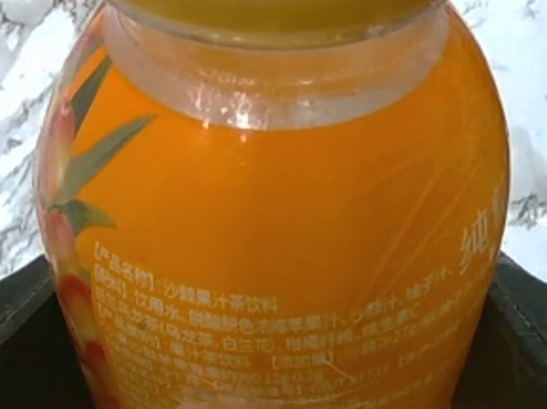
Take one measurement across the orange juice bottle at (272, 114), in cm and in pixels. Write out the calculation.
Actual size ≈ 5.3 cm
Opposite edges: (48, 114), (500, 114)
Size in pixels = 500 − 48 = 452 px
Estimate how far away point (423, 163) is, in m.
0.076
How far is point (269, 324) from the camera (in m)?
0.075
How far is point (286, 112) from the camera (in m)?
0.070
